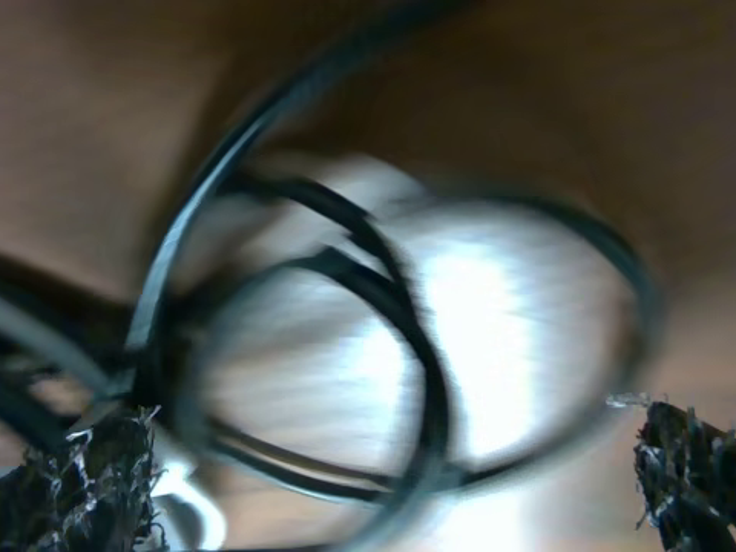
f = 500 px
camera-to-spot at x=430, y=390 distance: 11 cm
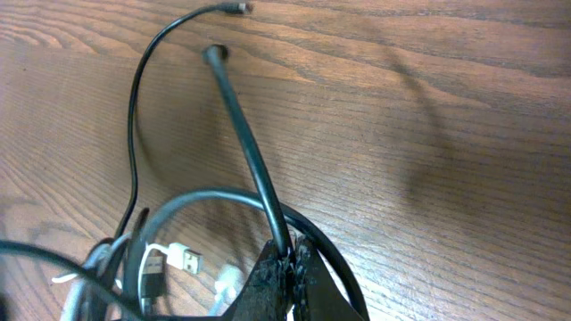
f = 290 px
camera-to-spot at x=481, y=83 distance: 15 cm
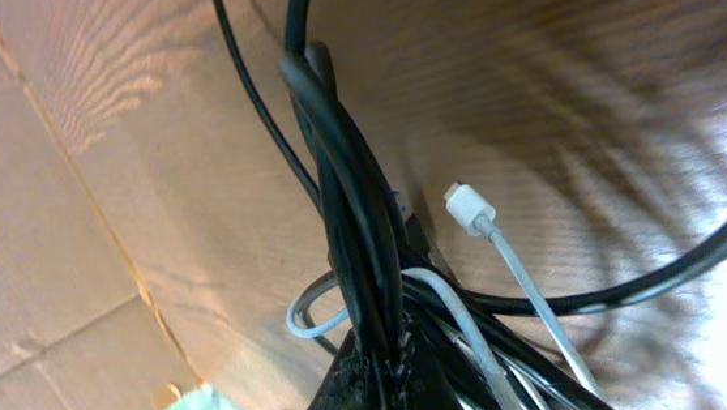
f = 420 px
camera-to-spot at x=242, y=31 distance: 21 cm
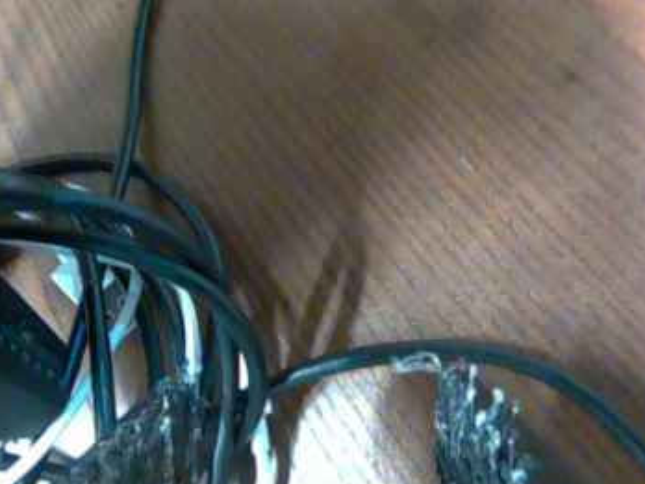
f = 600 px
camera-to-spot at x=67, y=462 distance: 15 cm
